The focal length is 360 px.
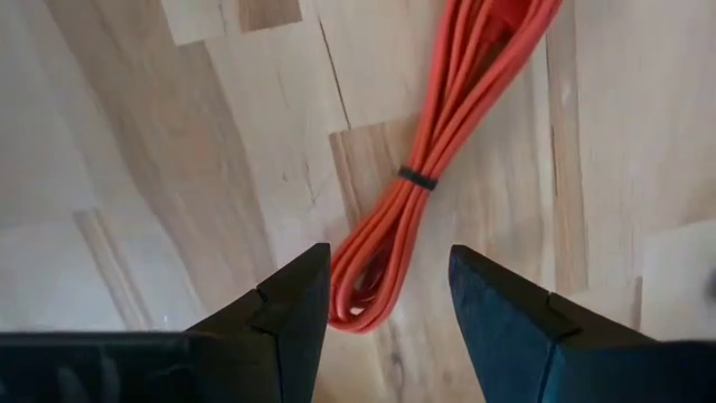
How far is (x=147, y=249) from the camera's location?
142 millimetres

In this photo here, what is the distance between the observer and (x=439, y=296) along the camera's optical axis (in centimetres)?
16.4

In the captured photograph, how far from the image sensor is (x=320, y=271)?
0.283 ft

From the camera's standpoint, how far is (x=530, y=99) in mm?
145

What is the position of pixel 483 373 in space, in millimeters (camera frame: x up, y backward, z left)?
(-39, -84, -29)

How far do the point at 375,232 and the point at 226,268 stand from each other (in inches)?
2.50

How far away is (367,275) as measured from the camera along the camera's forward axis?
143 mm

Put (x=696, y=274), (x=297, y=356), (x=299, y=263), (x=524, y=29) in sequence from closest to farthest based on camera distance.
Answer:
(x=297, y=356), (x=299, y=263), (x=524, y=29), (x=696, y=274)

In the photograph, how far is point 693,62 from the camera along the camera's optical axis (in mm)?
149

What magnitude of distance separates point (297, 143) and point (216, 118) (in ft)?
0.100

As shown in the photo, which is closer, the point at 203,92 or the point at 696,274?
the point at 203,92

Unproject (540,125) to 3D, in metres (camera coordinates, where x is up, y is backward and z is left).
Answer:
(0.032, -0.149, -0.074)

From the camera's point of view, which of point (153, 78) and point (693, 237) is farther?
point (693, 237)

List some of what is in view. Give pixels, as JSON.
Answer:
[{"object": "black tie", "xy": [417, 178]}]

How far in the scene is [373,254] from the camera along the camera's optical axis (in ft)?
0.455

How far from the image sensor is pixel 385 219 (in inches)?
5.33

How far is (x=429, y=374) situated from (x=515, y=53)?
14.5cm

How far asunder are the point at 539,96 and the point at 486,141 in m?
0.028
